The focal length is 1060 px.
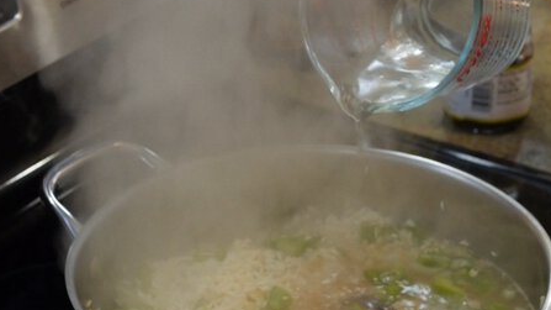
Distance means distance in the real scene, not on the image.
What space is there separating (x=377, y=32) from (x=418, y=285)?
0.26 meters

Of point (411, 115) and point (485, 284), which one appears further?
point (411, 115)

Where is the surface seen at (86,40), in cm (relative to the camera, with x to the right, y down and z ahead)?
(-19, -11, 107)

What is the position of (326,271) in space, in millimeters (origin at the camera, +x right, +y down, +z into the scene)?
(52, 118, 1082)

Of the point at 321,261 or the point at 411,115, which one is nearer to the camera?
the point at 321,261

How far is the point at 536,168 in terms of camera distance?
1.21 meters

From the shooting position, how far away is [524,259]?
40.4 inches

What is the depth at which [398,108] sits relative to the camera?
0.97 metres

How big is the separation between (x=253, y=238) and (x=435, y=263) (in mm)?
201

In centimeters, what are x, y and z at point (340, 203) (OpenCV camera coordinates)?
(7, 5, 116)

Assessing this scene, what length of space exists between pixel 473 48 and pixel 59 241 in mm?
477

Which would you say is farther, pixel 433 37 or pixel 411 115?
pixel 411 115

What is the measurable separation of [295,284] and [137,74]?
32cm

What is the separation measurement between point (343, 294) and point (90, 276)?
25 cm

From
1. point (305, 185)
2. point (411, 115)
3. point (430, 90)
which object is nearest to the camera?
point (430, 90)

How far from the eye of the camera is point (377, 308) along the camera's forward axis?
3.37ft

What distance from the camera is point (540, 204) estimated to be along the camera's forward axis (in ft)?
3.77

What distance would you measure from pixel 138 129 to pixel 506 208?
44 centimetres

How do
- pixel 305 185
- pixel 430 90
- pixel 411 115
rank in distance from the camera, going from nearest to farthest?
pixel 430 90
pixel 305 185
pixel 411 115

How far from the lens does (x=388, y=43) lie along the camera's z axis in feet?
3.45

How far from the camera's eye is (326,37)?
1.03m

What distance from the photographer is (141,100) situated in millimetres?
1227

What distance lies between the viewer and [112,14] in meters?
1.09
